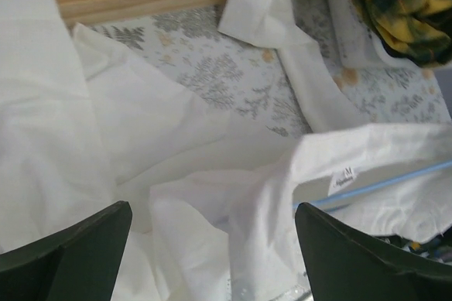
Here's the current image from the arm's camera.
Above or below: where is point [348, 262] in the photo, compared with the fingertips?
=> below
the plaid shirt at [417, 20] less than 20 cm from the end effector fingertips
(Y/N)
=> N
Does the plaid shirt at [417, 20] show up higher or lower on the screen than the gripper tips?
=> higher
